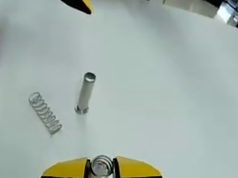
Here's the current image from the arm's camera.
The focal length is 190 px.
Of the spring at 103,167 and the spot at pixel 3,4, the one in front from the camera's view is the spring at 103,167.
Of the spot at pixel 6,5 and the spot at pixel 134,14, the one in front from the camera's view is the spot at pixel 6,5.
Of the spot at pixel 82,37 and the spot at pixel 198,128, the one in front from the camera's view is the spot at pixel 198,128.
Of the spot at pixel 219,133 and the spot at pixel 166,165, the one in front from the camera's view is the spot at pixel 166,165.
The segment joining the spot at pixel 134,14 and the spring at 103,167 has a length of 41.4 cm.
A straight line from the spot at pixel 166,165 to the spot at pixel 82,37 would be 24.6 cm long.
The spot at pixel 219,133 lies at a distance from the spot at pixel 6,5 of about 48.3 cm.
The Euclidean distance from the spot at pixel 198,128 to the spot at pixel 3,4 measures 44.9 cm.
